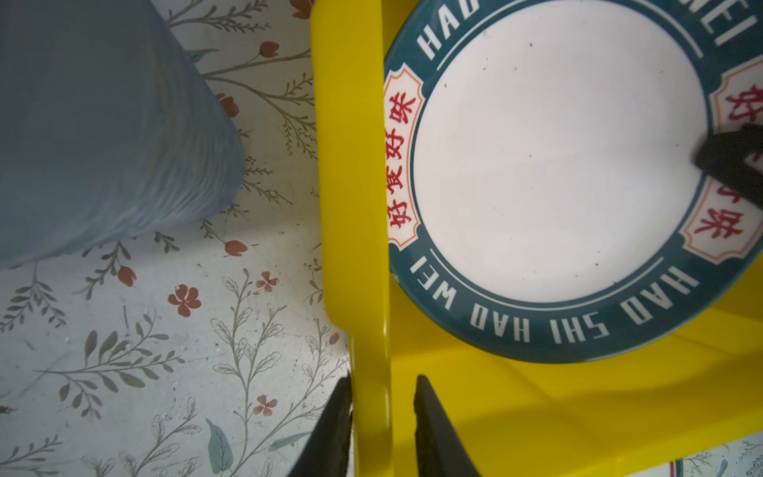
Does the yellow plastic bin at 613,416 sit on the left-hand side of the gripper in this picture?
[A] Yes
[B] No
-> [B]
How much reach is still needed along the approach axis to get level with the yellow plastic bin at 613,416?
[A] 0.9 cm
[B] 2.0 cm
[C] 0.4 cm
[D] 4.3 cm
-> [B]
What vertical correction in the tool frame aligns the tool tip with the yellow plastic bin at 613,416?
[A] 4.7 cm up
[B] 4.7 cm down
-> [B]
